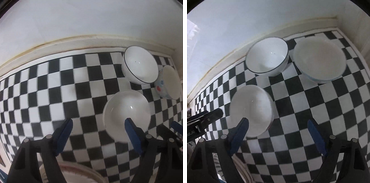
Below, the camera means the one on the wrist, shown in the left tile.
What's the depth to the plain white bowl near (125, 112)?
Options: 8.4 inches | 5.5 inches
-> 8.4 inches
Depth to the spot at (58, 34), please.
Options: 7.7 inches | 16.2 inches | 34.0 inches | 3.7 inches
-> 7.7 inches
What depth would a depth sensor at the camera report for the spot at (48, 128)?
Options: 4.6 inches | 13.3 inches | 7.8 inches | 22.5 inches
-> 7.8 inches
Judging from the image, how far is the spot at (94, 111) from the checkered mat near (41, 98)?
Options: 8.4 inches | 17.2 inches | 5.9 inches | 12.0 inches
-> 5.9 inches
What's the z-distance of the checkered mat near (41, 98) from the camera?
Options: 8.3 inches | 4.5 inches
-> 8.3 inches
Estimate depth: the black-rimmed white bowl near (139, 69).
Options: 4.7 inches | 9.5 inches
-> 9.5 inches
